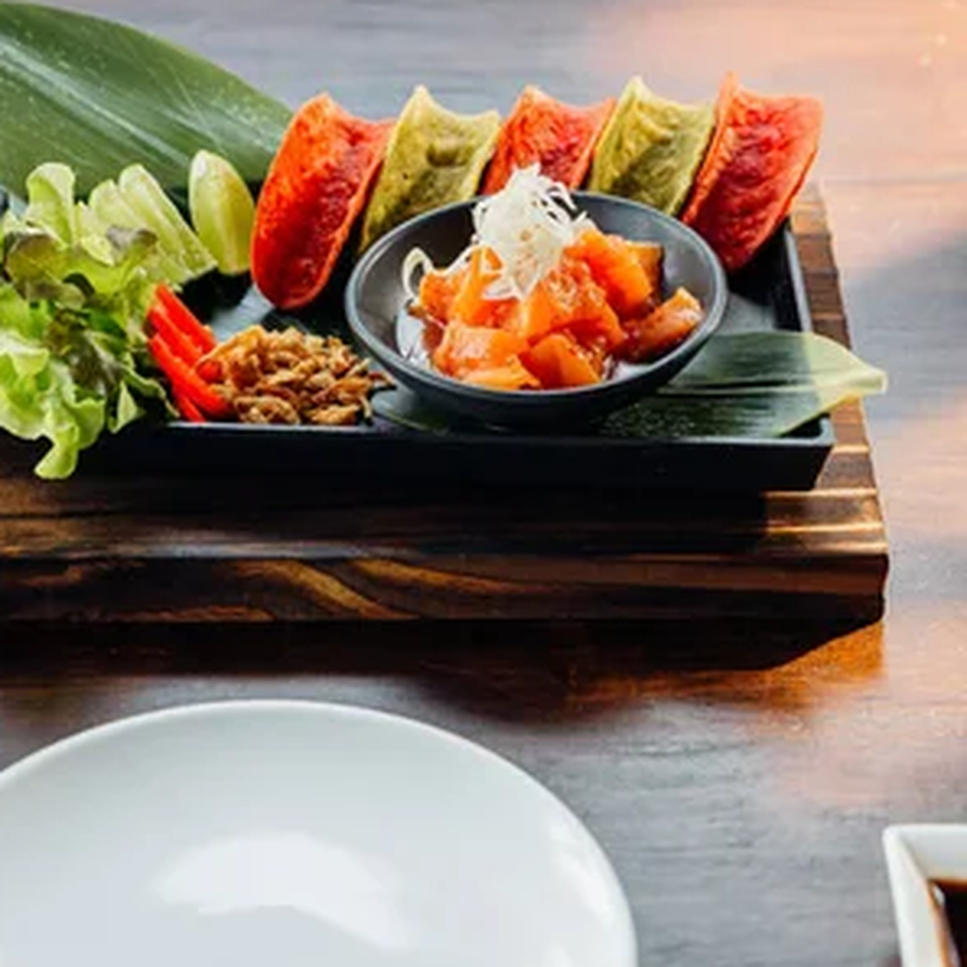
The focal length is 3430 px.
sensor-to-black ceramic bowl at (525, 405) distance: 820 mm
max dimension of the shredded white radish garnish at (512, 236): 46 mm
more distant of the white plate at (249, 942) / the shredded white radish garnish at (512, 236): The shredded white radish garnish
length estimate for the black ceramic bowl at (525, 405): 94 mm
